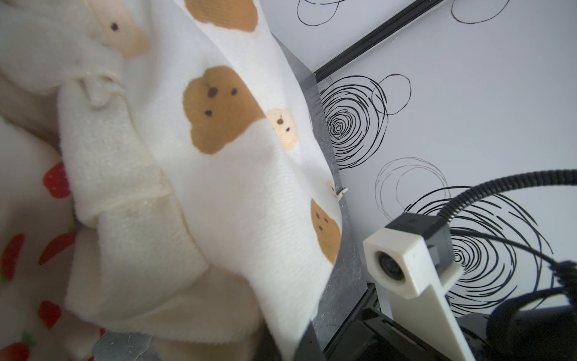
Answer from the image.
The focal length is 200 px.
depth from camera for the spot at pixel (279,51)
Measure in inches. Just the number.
6.6
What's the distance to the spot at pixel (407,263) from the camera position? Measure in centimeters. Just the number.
11.1
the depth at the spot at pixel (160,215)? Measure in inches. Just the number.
3.5
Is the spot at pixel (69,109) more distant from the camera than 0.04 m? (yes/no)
Yes.
